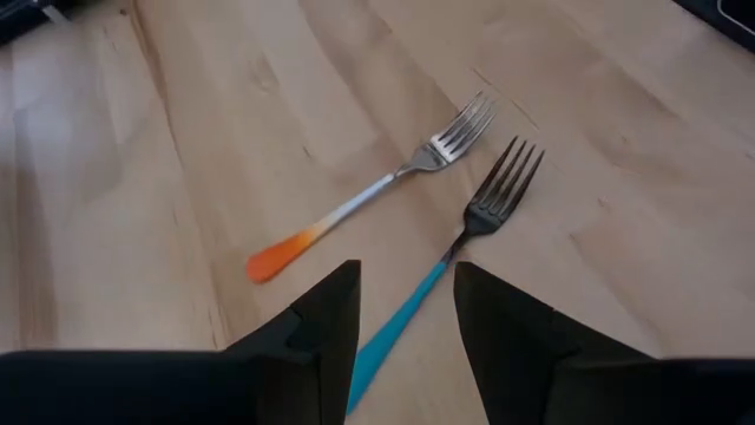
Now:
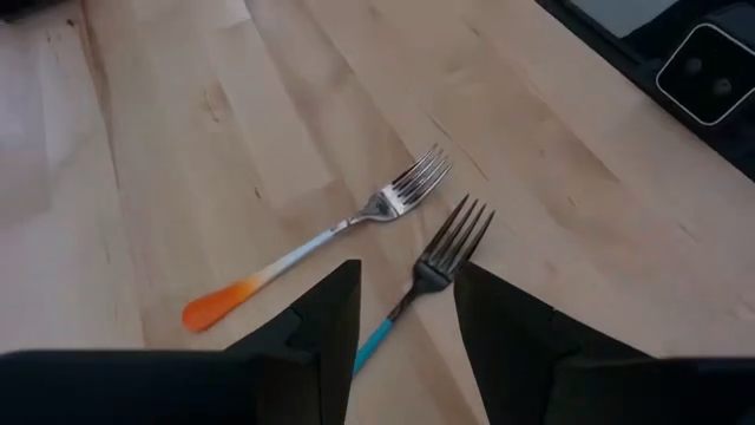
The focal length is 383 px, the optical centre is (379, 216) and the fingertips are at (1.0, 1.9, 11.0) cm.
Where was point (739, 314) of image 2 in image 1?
out of view
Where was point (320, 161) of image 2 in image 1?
[365, 119]
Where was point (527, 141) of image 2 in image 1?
[575, 83]
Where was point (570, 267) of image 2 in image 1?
[623, 204]
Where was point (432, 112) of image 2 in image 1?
[473, 63]
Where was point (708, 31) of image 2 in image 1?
out of view
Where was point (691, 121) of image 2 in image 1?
out of view
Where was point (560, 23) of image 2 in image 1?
out of view
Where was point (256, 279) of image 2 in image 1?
[311, 232]
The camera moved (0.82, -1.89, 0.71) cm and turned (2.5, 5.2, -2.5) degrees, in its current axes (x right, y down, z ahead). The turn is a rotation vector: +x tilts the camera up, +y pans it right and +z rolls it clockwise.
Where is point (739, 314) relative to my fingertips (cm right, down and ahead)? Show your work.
Match in image 1: out of view, so can't triangulate
Estimated depth ≈ 17.8 cm
Right of the camera ≈ 16.9 cm
Down from the camera ≈ 4.6 cm
Offset = (right, down, depth) − fingertips = (16.9, 4.6, 17.8) − (1.0, 1.9, 11.0) = (15.9, 2.7, 6.8) cm
Between the fingers? no
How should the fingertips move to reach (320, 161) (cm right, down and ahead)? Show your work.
Match in image 1: (365, 119)
Lens distortion: small
Without the rotation = (365, 119) rotated by (-2.5, -5.2, 2.5) degrees = (334, 135)
Disparity in y = 135 − 161 = -26 px
Pixels from centre = 135 − 216 = -81 px
Depth = (focal length × move down − pixels from centre × move ahead) ÷ disparity = (383 × (-1.89) − (-81) × 0.71) ÷ (-26) = (-723.87 − (-57.51)) ÷ (-26) = -666.36 ÷ (-26) = 25.6 cm
Right of the camera = (x − centre x) × depth ÷ focal length = (320 − 379) × 25.6 ÷ 383 = -3.9 cm
Down from the camera = (y − centre y) × depth ÷ focal length = (161 − 216) × 25.6 ÷ 383 = -3.7 cm
Offset = (right, down, depth) − fingertips = (-3.9, -3.7, 25.6) − (1.0, 1.9, 11.0) = (-4.9, -5.6, 14.6) cm
Between the fingers? no
